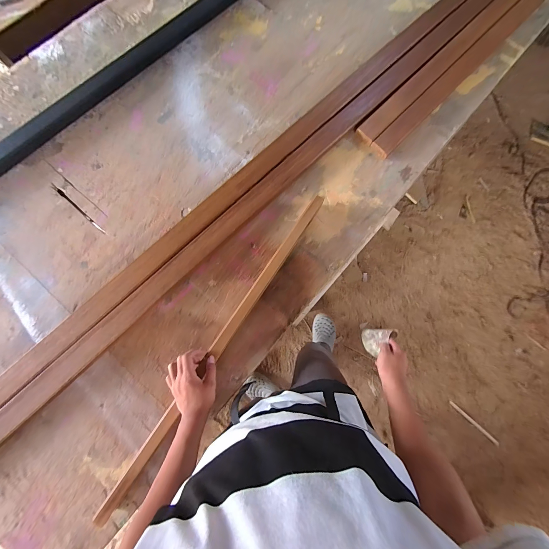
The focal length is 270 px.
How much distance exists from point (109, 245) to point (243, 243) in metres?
0.374

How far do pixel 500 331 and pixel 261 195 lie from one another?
1.541 m

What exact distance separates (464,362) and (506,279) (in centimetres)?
52.8

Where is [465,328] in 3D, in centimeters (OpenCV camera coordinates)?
(103.4, 29.5, 147.5)

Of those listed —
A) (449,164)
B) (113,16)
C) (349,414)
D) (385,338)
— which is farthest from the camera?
(449,164)

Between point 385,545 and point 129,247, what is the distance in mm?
793

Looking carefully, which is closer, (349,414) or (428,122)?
(349,414)

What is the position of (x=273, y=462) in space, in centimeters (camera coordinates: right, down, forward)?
(-0.2, 21.0, 30.4)

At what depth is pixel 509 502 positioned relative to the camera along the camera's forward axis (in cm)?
131.5

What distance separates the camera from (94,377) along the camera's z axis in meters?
0.684

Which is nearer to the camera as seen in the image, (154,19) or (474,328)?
(154,19)

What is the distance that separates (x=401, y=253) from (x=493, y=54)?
2.900ft

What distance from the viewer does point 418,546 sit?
21.2 cm

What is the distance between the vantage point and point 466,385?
142.8 centimetres

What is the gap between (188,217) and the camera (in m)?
0.763

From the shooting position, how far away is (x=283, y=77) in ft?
2.932

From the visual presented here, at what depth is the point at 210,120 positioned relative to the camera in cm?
85.6

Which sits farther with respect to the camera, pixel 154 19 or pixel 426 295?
pixel 426 295

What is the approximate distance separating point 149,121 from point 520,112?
2211 millimetres

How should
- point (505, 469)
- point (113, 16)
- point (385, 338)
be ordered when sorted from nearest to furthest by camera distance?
point (385, 338), point (113, 16), point (505, 469)

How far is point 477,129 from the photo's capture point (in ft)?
5.600

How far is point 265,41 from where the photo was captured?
3.042ft

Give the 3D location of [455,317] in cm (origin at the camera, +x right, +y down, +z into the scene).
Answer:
(98.9, 23.6, 148.5)
